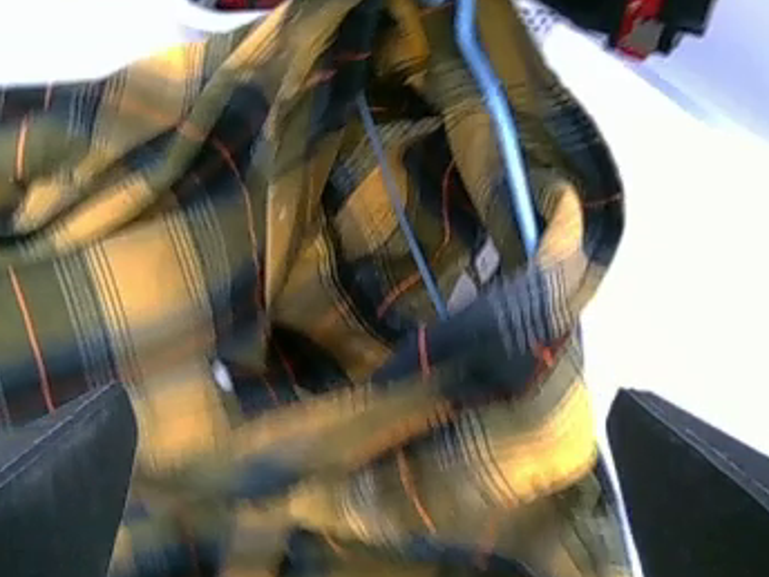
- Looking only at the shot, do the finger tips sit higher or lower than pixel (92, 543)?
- higher
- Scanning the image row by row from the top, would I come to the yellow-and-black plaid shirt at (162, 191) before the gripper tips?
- yes
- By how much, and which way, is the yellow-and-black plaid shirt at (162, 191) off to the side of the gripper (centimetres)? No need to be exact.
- left 13 cm
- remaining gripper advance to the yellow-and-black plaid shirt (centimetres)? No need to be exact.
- ~28 cm
